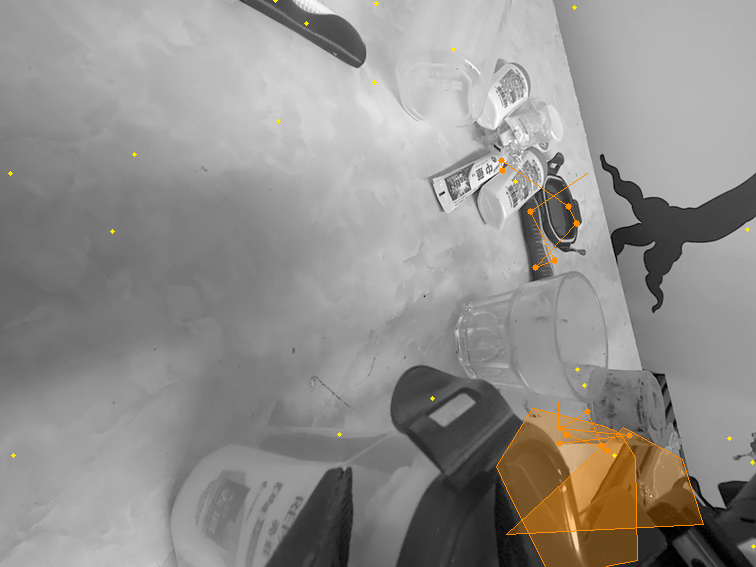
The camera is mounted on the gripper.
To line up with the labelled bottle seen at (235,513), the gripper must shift left.
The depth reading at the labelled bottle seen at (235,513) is 5.6 in.
